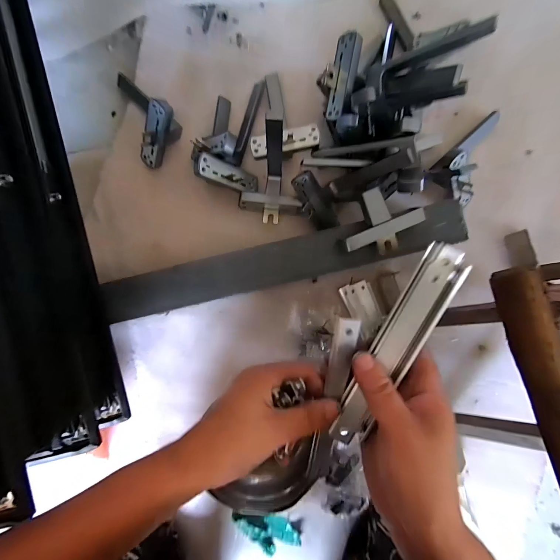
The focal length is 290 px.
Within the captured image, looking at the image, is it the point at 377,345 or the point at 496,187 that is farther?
the point at 496,187

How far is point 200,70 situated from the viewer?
1.536 ft

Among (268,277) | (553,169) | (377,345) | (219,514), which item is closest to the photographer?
(377,345)

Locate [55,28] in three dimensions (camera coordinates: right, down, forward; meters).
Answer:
(-0.346, -0.388, 0.454)

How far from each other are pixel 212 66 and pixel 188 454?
1.759 ft

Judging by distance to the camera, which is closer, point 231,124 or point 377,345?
point 377,345

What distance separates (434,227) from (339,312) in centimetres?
17.9

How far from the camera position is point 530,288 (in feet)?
0.663

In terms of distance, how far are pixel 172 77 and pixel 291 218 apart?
0.291 meters

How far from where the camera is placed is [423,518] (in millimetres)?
181

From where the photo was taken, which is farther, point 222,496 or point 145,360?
point 145,360

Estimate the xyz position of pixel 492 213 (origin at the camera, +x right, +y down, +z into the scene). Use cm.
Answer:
(34.9, -10.9, 48.2)

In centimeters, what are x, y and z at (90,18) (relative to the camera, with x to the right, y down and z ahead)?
(-32.0, -44.2, 49.7)

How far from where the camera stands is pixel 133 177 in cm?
46.3

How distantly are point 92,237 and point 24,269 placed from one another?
177 mm

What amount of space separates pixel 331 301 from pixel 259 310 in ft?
0.374

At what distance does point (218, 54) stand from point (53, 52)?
24.2cm

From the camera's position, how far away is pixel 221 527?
492 millimetres

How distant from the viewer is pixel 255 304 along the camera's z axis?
1.552 feet

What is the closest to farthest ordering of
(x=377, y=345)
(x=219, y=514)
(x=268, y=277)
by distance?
(x=377, y=345) → (x=268, y=277) → (x=219, y=514)

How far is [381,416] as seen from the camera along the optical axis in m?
0.207

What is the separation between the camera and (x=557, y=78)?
1.458ft

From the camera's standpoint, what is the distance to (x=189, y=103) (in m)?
0.464
